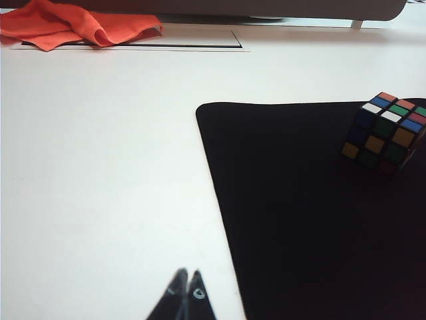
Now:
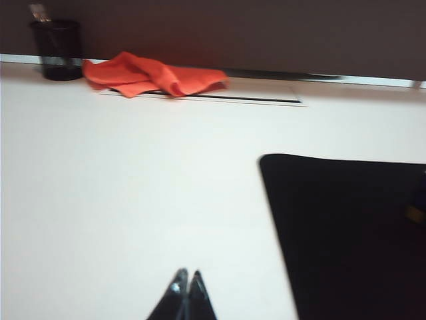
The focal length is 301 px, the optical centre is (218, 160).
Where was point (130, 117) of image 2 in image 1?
[48, 72]
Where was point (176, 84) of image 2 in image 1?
[100, 32]
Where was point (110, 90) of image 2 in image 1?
[23, 43]
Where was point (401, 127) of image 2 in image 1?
[340, 67]
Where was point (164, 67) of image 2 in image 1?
[85, 13]
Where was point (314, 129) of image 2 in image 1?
[255, 74]
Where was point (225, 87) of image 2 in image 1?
[159, 33]
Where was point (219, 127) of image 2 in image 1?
[153, 78]
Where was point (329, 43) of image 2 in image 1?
out of view
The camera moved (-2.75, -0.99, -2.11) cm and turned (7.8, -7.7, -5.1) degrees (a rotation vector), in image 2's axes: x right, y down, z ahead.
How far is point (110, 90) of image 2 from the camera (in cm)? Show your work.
Match in image 1: (23, 43)
Lens distortion: small
Without the rotation = (23, 43) rotated by (-7.8, 7.7, 5.1) degrees = (91, 81)
Disparity in x = 91 - 110 = -19 px
Pixels from centre = 91 - 218 = -127 px
Depth = (focal length * move right - pixels from centre * move ahead) / disparity = (301 * (-2.75) - (-127) * (-2.11)) / (-19) = (-827.75 - 267.97) / (-19) = -1095.72 / (-19) = 57.7 cm
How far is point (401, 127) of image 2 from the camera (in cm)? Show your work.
Match in image 1: (340, 67)
Lens distortion: small
Without the rotation = (340, 67) rotated by (-7.8, 7.7, 5.1) degrees = (392, 119)
Disparity in x = 392 - 401 = -9 px, too small to triangulate
Estimated depth: about 53.6 cm
